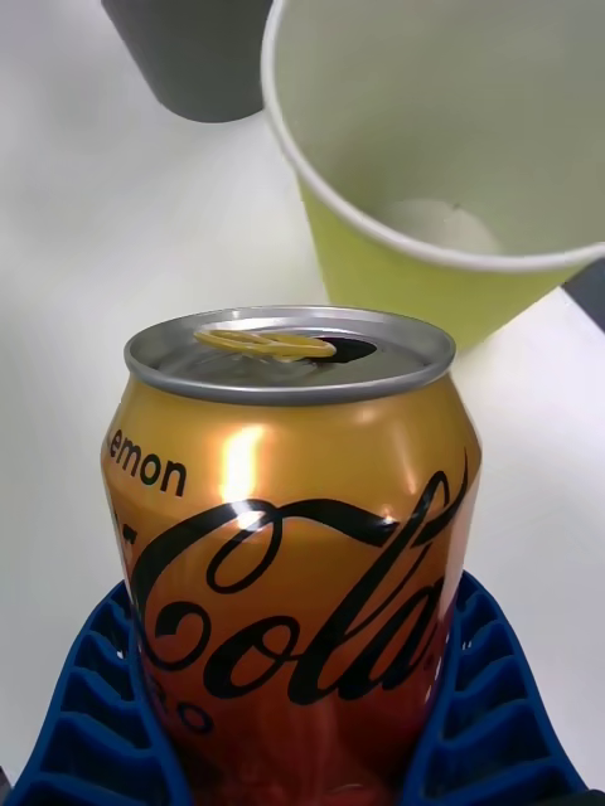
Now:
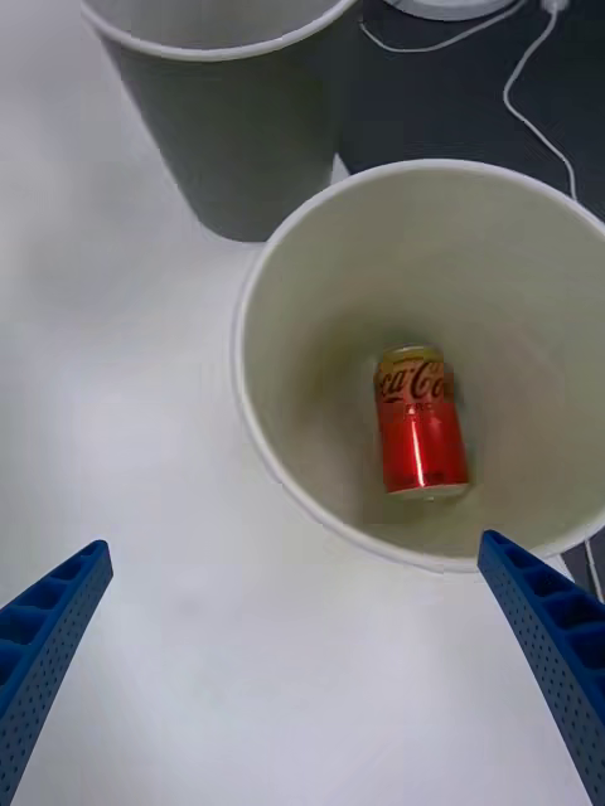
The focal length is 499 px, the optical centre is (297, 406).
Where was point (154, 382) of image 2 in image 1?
[174, 282]
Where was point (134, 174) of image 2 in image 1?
[99, 85]
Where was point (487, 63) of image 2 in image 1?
out of view
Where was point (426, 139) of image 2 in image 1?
out of view
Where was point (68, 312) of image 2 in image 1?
[68, 234]
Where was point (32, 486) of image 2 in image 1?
[76, 409]
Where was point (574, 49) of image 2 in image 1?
out of view
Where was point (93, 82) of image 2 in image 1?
out of view
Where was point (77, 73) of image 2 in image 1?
out of view
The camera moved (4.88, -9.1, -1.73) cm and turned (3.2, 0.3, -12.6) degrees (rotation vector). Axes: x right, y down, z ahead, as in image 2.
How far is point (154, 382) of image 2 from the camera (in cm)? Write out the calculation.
Same point in image 1: (174, 282)
Lens distortion: small
With the camera's turn undone = (174, 282) rotated by (-3.2, -0.3, 12.6) degrees = (200, 287)
Disparity in y = 287 − 382 = -95 px
Pixels from centre = 287 − 406 = -119 px
Depth = (focal length × move down − pixels from centre × move ahead) / disparity = (499 × (-9.1) − (-119) × (-1.73)) / (-95) = (-4540.9 − 205.87) / (-95) = -4746.77 / (-95) = 50.0 cm
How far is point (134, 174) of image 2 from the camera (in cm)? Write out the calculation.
Same point in image 1: (99, 85)
Lens distortion: too large to triangulate
Depth by eye ≈ 57.3 cm
